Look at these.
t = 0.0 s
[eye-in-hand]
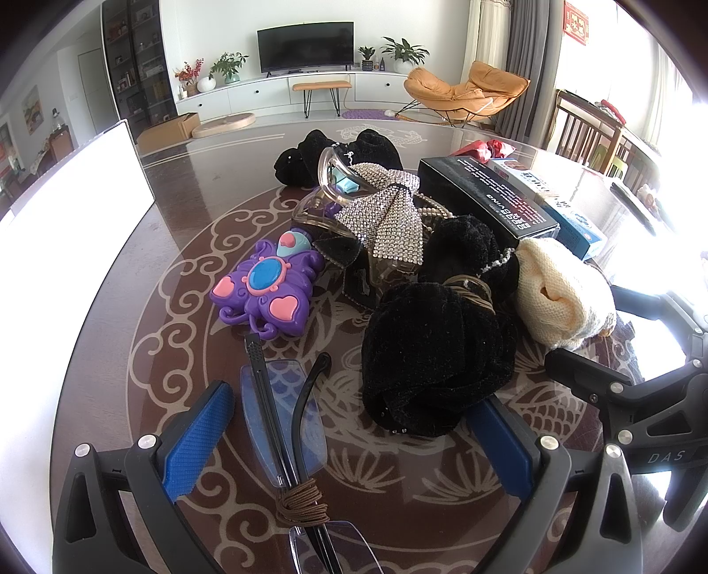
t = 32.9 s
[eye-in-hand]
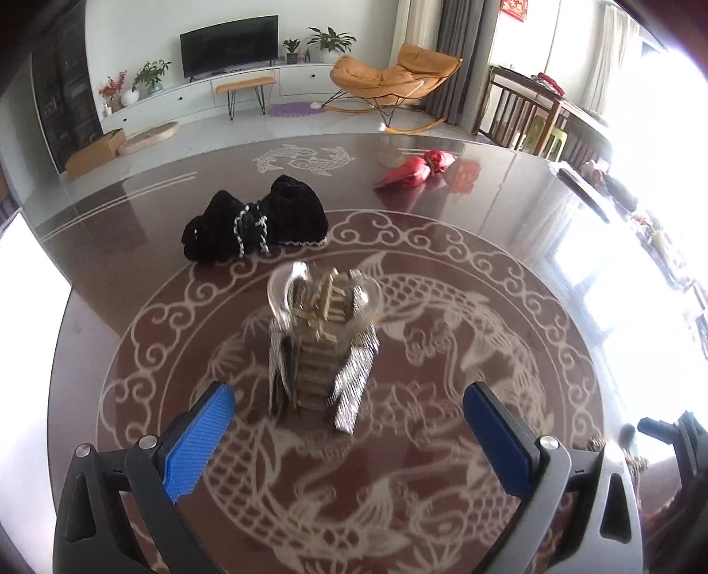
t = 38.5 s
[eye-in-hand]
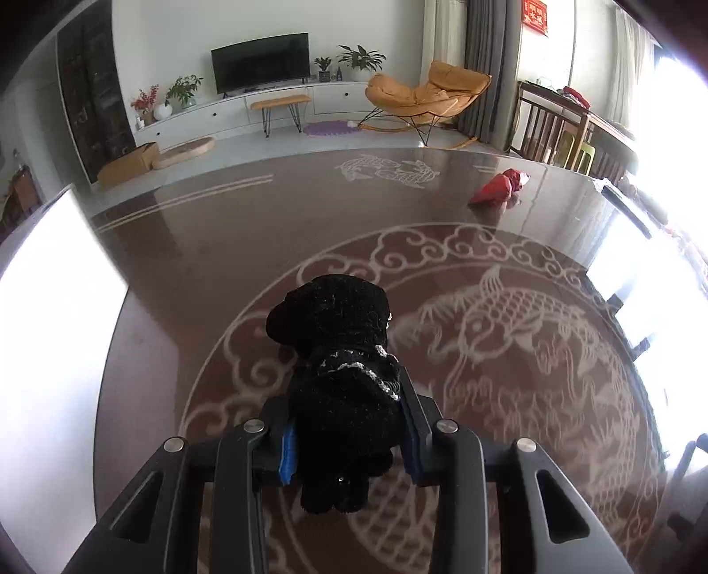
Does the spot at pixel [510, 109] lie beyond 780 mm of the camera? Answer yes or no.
yes
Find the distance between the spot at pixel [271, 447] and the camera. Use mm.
around 67 mm
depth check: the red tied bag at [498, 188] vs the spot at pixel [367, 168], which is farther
the spot at pixel [367, 168]
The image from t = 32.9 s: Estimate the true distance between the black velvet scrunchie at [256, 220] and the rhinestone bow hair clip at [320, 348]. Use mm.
around 98 mm
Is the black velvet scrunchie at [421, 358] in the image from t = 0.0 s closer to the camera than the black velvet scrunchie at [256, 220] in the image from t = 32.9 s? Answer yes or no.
yes
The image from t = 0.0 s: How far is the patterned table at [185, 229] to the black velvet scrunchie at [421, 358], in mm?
around 196 mm
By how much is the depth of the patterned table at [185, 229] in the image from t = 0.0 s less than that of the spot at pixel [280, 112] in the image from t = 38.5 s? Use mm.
1693 mm
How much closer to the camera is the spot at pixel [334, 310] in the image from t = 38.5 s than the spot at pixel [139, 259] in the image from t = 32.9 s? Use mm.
72 mm
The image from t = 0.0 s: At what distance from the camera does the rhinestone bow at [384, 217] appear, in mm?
around 112 mm
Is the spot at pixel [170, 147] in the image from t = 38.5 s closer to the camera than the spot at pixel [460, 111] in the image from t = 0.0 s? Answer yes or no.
no
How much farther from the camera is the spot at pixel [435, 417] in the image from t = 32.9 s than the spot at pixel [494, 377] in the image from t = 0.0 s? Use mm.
48 mm
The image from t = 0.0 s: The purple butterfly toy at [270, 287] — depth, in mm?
around 120 mm
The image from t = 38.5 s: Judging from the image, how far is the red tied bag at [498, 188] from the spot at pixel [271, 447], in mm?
around 273 mm
